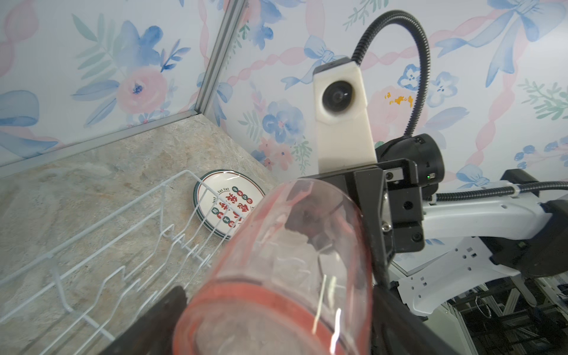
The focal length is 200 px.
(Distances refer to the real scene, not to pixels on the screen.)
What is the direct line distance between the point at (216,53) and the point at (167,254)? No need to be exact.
56 cm
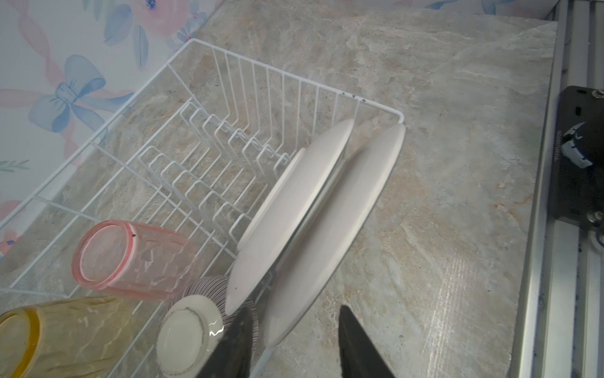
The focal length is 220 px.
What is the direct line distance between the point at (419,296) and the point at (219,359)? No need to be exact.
26 cm
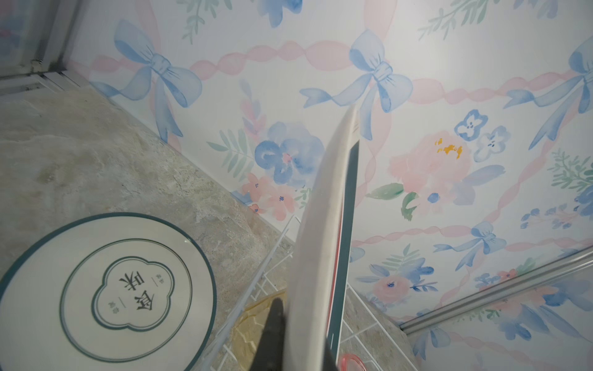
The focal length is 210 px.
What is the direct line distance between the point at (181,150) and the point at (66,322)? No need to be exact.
32 cm
